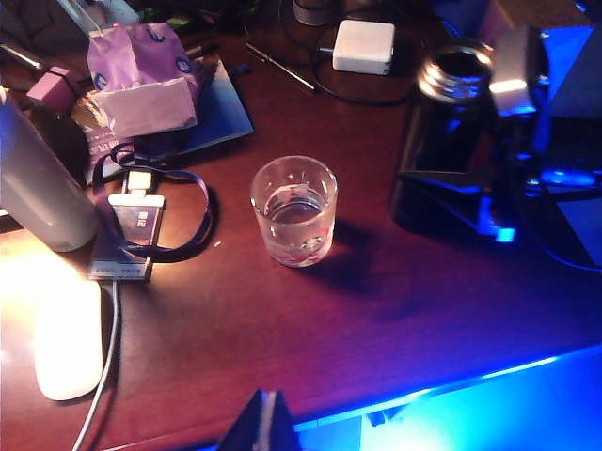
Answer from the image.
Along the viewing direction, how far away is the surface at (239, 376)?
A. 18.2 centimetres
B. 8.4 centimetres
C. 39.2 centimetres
C
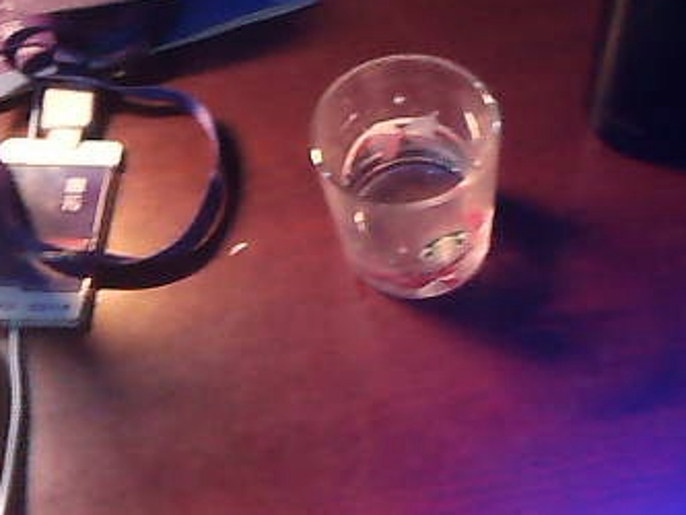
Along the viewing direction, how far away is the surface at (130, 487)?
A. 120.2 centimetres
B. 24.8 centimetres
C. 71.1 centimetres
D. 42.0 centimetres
D
